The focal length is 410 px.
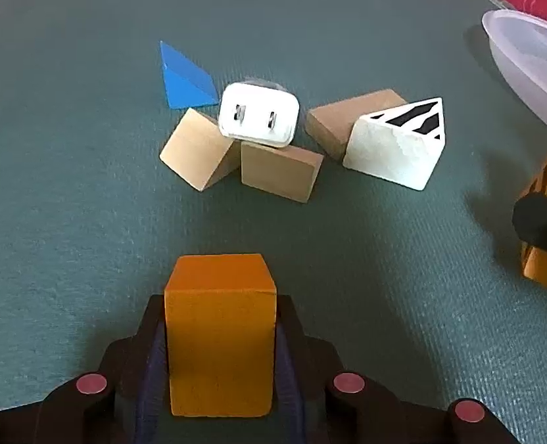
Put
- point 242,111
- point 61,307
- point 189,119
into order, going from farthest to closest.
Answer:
point 189,119 > point 242,111 > point 61,307

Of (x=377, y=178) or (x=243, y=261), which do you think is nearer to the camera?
(x=243, y=261)

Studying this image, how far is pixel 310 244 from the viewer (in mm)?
158

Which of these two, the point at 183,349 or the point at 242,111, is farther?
the point at 242,111

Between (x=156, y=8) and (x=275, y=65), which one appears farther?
(x=156, y=8)

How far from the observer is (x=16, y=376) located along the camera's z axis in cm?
10.7

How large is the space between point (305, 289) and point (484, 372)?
0.252 ft

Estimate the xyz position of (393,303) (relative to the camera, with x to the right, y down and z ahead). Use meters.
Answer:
(0.045, 0.031, 0.145)

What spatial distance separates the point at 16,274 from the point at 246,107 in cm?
11.0

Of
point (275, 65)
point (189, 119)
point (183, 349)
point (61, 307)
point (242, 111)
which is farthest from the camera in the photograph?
point (275, 65)

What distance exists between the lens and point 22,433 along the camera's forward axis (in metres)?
0.06

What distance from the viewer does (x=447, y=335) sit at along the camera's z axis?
13.9 cm

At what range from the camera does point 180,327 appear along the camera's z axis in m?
0.10

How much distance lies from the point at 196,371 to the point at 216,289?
0.083 feet

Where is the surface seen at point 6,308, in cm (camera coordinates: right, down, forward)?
(-9.6, 3.3, 12.1)

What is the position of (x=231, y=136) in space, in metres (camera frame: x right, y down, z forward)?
(-0.016, -0.033, 0.155)

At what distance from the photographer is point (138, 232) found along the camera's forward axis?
0.15m

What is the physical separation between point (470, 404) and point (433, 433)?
1.0cm

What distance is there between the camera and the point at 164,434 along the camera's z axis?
0.11m

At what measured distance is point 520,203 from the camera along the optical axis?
0.13 m

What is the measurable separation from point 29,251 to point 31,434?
0.313 feet

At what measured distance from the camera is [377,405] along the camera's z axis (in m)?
0.07

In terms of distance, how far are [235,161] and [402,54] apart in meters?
0.18
